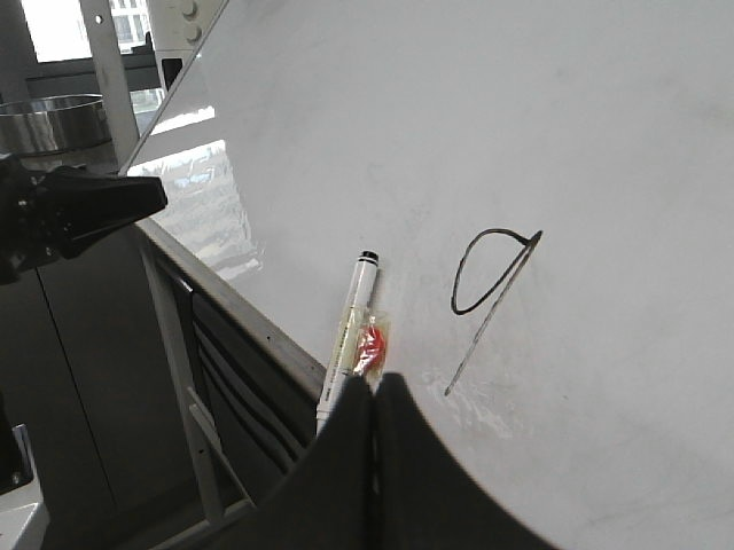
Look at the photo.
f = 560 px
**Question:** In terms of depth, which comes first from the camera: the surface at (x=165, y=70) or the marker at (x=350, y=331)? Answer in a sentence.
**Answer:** Of the two, the surface at (x=165, y=70) and the marker at (x=350, y=331), the one nearest the camera is the marker at (x=350, y=331).

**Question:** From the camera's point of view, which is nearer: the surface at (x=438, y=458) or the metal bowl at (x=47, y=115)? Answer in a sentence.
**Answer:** Comparing how far the surface at (x=438, y=458) and the metal bowl at (x=47, y=115) are from the camera, the nearer is the surface at (x=438, y=458).

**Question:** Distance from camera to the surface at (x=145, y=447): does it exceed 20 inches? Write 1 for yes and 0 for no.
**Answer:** 1

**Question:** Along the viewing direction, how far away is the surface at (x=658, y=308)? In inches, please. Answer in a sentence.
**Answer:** Measured from the camera, the surface at (x=658, y=308) is 10.4 inches away.

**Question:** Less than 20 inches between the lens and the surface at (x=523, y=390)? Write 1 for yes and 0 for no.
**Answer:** 1

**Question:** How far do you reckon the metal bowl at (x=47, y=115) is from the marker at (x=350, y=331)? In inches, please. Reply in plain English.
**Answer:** Straight-line distance, the metal bowl at (x=47, y=115) to the marker at (x=350, y=331): 36.7 inches.

